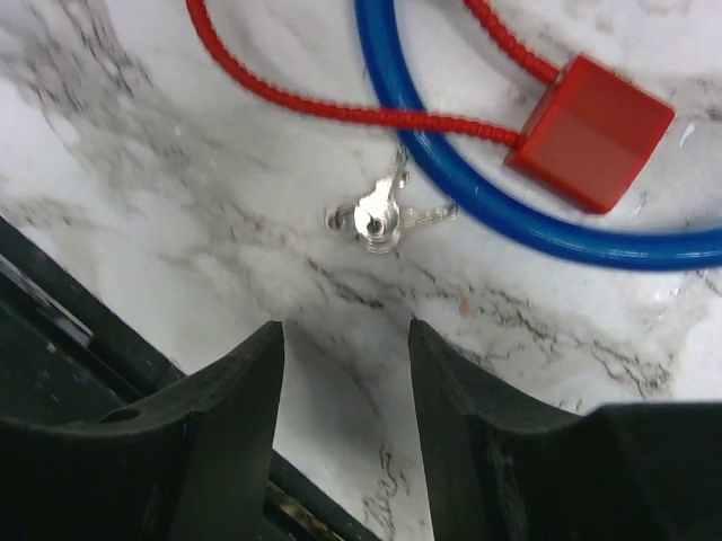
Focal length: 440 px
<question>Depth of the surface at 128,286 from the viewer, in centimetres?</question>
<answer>About 16.5 cm.</answer>
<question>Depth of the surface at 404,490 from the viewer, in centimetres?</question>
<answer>About 16.6 cm.</answer>
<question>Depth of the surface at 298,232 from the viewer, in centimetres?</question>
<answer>About 15.2 cm.</answer>
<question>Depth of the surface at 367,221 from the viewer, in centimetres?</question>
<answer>About 14.8 cm.</answer>
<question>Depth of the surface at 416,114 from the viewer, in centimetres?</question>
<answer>About 12.6 cm.</answer>
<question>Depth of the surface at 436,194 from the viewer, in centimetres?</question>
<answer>About 14.4 cm.</answer>
